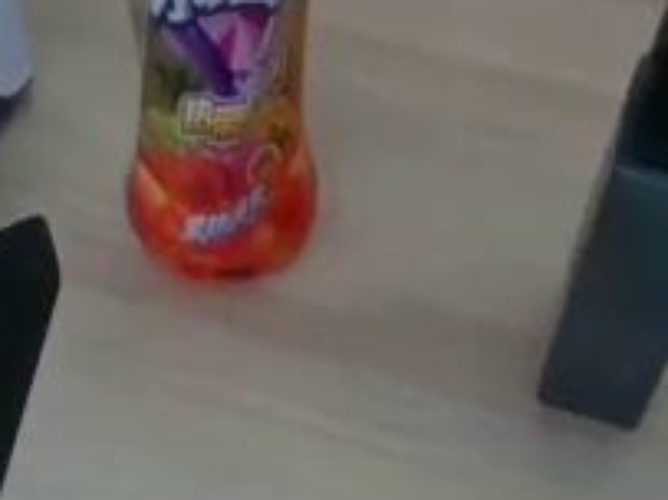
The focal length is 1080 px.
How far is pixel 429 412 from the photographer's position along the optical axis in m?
0.342

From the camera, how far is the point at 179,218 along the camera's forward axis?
0.347 m

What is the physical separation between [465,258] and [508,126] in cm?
7.8

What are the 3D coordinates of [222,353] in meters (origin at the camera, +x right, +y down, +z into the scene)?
(-0.036, 0.035, 0.355)

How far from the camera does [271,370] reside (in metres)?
0.351

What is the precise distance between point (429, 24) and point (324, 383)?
0.672 feet

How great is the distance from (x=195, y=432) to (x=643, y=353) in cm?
13.7

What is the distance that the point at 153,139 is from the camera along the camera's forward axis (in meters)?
0.335

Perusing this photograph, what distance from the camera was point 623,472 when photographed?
1.081ft

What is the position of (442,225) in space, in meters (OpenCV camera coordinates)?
(0.040, -0.008, 0.400)

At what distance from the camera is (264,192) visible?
34.7 cm

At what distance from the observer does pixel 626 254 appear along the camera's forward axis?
0.897 feet

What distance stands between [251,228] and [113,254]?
0.060m

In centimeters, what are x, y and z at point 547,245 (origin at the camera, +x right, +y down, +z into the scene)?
(7.9, -0.1, 39.6)

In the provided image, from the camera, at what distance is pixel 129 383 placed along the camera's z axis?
13.61 inches

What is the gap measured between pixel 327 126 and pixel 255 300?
0.096m

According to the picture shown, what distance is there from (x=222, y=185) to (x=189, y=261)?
35 mm

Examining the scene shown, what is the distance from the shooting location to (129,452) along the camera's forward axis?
0.329 meters
